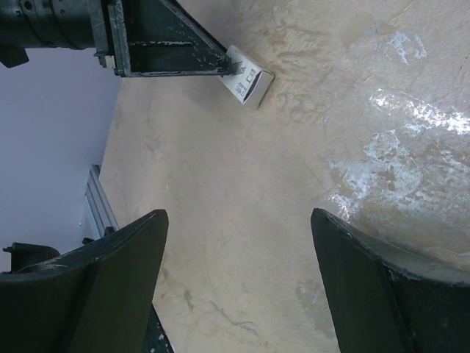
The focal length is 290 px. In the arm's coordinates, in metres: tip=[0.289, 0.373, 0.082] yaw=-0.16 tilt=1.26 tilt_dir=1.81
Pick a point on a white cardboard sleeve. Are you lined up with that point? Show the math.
White cardboard sleeve: pixel (252, 80)
Spot straight below the gripper: (317, 220)
Offset right in the image ≈ -0.038 m
Offset up in the image ≈ 0.109 m
Image right, in the arm's axes = (cos(yaw), sin(yaw)) = (cos(-0.16), sin(-0.16)) = (0.987, -0.159)
Image up, in the arm's axes = (-sin(yaw), cos(yaw)) = (0.159, 0.987)
Move = offset right · image right + offset up · image up = -0.038 · (0.987, -0.159) + 0.109 · (0.159, 0.987) = (-0.020, 0.114) m
New position = tip + move = (0.289, 0.373) + (-0.020, 0.114) = (0.269, 0.487) m
Distance to move = √((-0.020)² + 0.114²) = 0.116 m
Lined up (within 0.02 m)? 0.116 ≥ 0.02, so no
